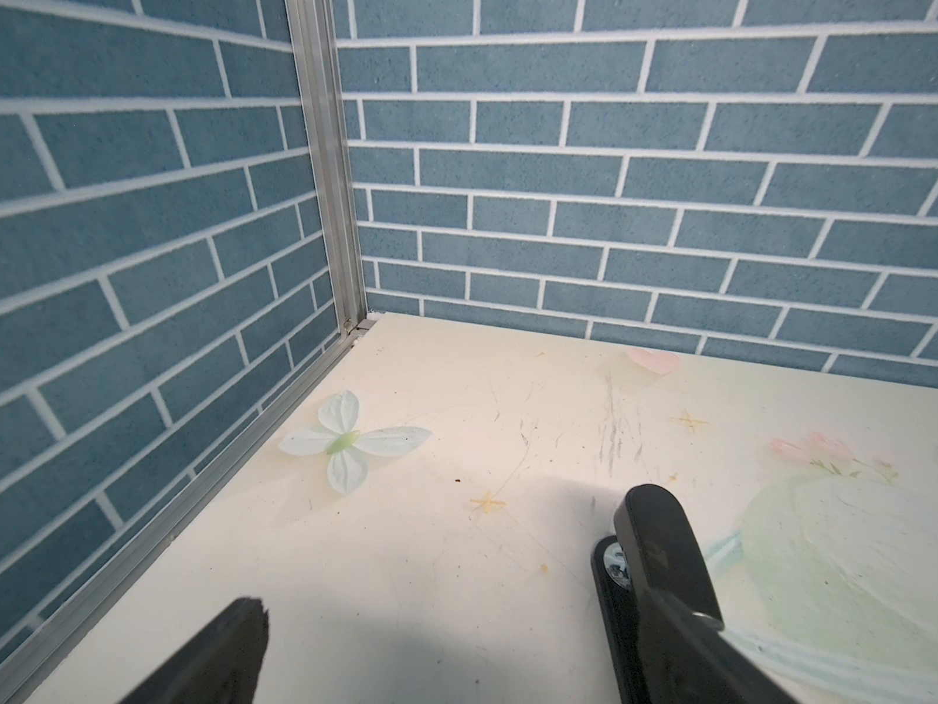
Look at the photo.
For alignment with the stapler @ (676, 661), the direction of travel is right.
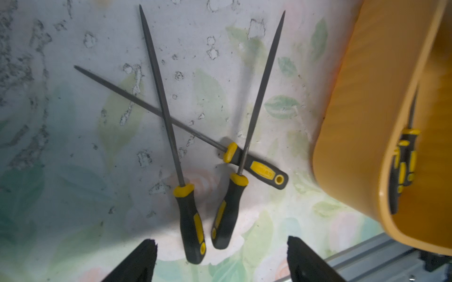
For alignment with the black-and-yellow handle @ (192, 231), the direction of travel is left.
